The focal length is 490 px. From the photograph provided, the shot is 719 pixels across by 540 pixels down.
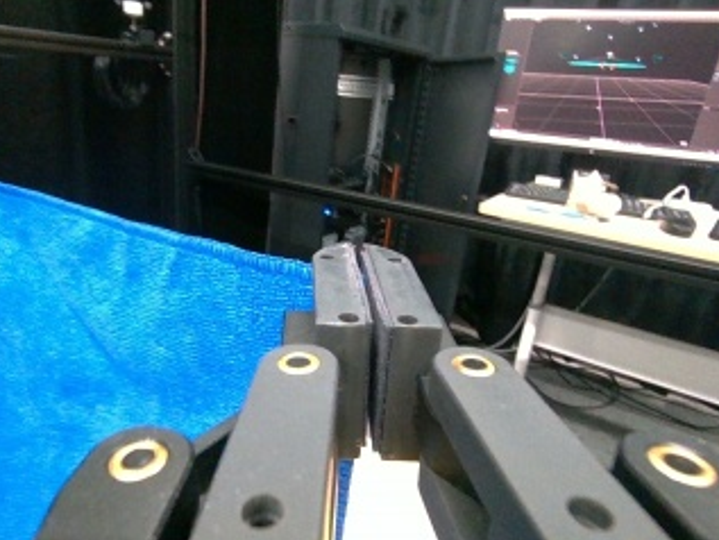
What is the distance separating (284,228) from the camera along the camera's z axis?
62.82 inches

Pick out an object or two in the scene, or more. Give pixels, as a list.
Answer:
- cloth (66, 373)

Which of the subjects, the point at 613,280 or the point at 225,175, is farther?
the point at 613,280

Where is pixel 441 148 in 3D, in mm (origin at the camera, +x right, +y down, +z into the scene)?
(280, -423, 1744)

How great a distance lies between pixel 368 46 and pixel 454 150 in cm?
42.9

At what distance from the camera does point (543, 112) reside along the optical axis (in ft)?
4.695

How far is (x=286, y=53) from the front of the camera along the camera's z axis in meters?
1.469

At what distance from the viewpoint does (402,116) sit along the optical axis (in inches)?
77.71

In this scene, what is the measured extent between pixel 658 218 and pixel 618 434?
2.555ft

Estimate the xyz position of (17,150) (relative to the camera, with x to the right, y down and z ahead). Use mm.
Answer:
(-836, -292, 1129)

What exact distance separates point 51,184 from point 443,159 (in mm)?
1211

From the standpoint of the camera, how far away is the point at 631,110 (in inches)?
53.38

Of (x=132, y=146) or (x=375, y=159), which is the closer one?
(x=132, y=146)

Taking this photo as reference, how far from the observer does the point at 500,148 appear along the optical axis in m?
1.931

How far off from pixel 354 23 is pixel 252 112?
941mm

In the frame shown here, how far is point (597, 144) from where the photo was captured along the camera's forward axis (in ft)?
4.595

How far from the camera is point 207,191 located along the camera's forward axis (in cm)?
151.2

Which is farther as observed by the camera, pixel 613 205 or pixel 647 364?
pixel 647 364
